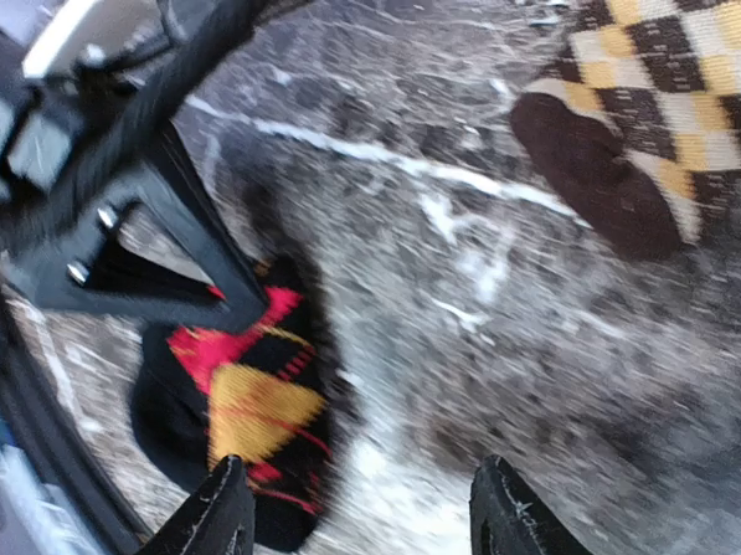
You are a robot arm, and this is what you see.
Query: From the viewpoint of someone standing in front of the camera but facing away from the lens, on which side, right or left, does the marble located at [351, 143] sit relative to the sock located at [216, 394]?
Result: Right
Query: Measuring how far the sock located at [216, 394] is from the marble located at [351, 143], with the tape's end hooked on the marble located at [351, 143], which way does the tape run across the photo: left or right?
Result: Left
